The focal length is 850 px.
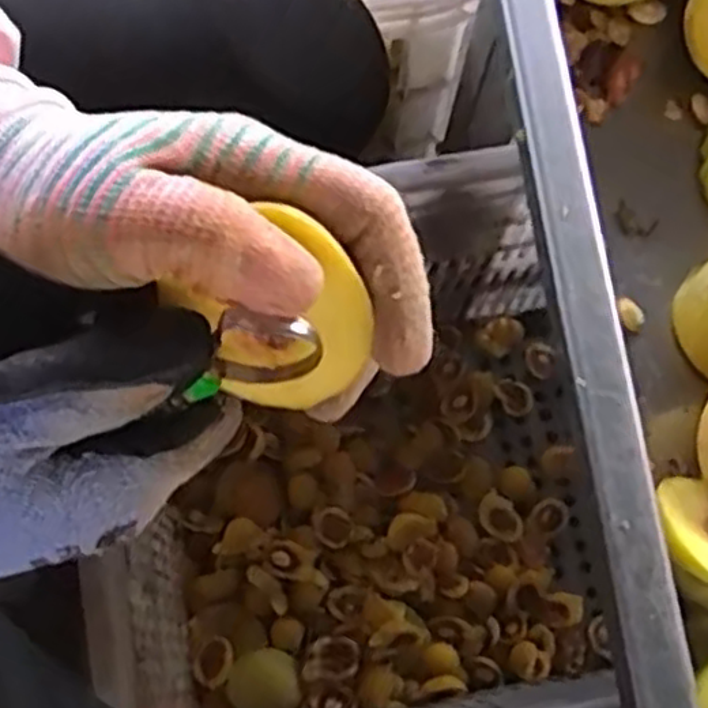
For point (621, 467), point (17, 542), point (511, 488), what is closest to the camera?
point (17, 542)

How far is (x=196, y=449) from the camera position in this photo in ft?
0.823

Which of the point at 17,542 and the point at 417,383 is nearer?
the point at 17,542

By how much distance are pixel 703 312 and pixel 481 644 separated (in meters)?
0.406

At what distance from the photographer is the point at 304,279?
221 mm

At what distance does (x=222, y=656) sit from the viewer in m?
0.646

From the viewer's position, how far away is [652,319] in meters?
0.388

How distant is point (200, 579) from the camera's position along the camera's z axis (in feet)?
2.239

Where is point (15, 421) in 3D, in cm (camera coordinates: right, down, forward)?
(-8.9, 1.8, 21.9)

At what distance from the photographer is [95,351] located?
0.735 feet

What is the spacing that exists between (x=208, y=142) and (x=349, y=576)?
1.678ft

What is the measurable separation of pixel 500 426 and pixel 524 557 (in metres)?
0.117

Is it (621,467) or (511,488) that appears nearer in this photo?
(621,467)

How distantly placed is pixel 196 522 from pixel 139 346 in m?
0.500

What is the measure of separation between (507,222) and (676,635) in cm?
37.6

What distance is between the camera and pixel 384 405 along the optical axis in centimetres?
76.3

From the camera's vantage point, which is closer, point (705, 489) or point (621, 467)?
point (621, 467)

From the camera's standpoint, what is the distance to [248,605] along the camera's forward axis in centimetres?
67.9

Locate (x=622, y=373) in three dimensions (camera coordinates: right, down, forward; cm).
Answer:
(9.9, 0.8, 32.1)

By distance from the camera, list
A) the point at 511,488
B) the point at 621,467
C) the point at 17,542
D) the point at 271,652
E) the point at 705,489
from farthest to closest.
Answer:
1. the point at 511,488
2. the point at 271,652
3. the point at 705,489
4. the point at 621,467
5. the point at 17,542

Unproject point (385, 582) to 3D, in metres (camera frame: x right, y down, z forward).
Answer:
(0.026, 0.187, 0.685)

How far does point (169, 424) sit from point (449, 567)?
503 mm

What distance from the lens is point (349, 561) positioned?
27.10 inches
